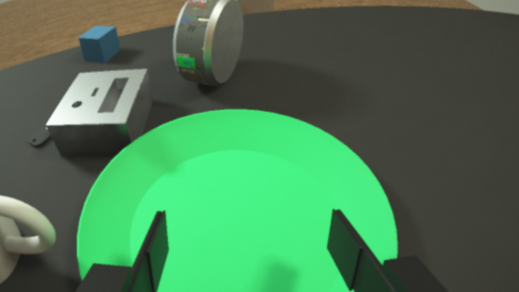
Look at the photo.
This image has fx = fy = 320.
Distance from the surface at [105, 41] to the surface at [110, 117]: 16.0 cm
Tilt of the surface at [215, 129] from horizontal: 31 deg
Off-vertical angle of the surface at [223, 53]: 0 deg
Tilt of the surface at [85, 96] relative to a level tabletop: 1 deg
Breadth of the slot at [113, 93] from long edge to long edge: 1.3 cm
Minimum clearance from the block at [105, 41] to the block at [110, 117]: 7.5 cm
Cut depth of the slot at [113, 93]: 1.1 cm
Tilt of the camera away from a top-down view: 46 deg
